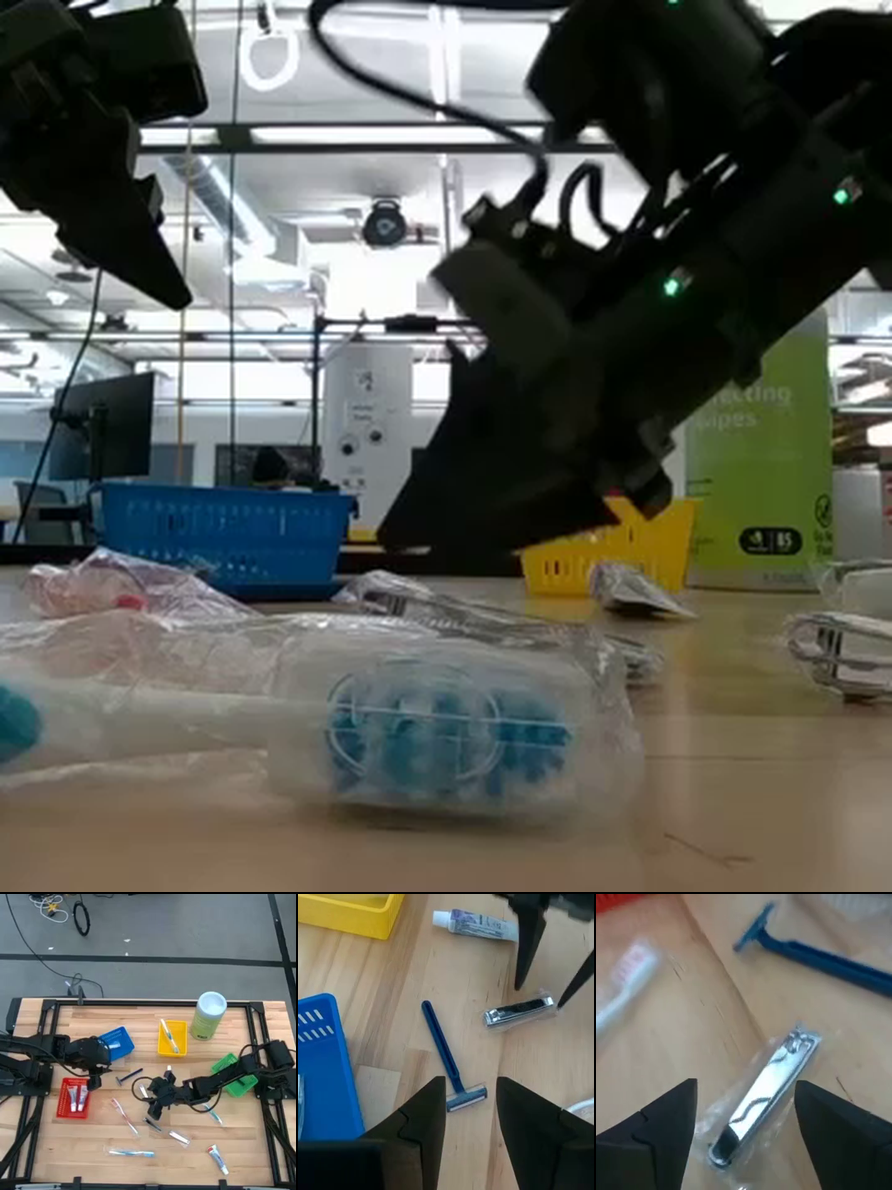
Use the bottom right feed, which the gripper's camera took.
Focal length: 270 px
- How far ahead, along the approach direction, is the blue razor near (836, 964) from the gripper fingers?
- 6.6 cm.
- State whether the blue razor near (836, 964) appears left or right of the gripper.
- Right.
- Q: lateral offset of the wrapped nail clipper near (763, 1095) from the end effector's fingertips.
- Right 0.7 cm.
- Compute the up-down displacement of the wrapped nail clipper near (763, 1095) from the gripper's pointing axis in the gripper's own frame.
- Down 1.3 cm.
